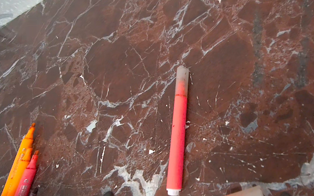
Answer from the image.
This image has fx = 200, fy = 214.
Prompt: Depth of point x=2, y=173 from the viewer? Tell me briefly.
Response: Roughly 16.9 inches.

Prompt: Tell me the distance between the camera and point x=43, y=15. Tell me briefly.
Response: About 22.4 inches from the camera.

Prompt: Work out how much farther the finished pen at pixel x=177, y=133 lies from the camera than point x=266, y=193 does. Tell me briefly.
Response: About 2.2 inches.

